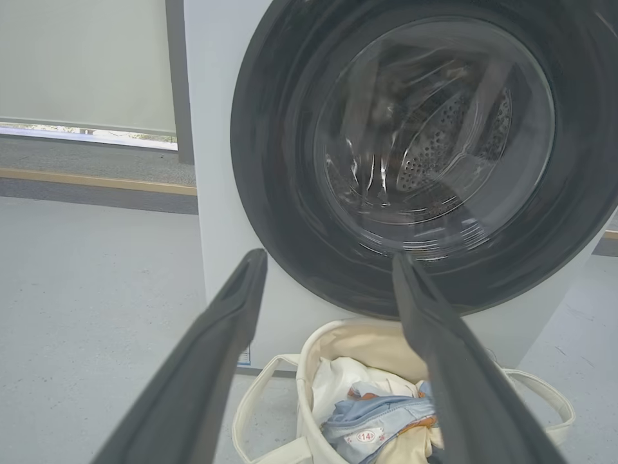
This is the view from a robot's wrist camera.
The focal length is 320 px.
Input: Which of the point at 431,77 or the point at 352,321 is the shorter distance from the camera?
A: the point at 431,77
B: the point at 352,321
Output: A
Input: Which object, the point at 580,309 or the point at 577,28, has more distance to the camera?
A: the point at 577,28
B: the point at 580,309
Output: B
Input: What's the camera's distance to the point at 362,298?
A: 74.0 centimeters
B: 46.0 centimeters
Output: B
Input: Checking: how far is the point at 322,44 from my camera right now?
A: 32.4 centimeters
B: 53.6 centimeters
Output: A
